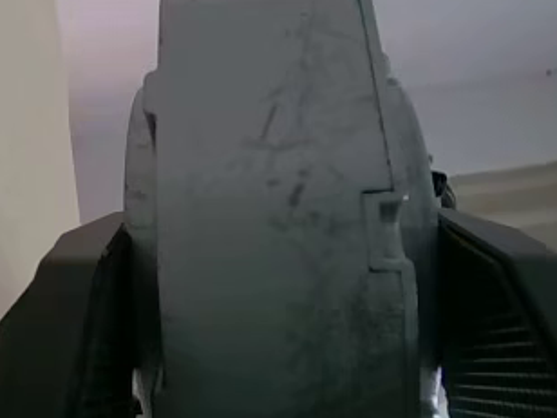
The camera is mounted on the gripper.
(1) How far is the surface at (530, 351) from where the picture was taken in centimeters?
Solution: 7 centimetres
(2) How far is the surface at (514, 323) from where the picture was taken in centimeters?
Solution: 7 centimetres
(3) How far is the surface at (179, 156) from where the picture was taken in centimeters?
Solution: 8 centimetres
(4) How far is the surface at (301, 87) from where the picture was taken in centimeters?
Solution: 9 centimetres
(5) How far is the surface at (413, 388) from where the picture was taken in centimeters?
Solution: 8 centimetres
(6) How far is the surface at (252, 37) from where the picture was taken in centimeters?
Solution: 9 centimetres
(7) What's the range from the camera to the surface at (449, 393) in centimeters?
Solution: 9 centimetres
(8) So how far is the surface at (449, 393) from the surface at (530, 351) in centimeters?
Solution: 2 centimetres
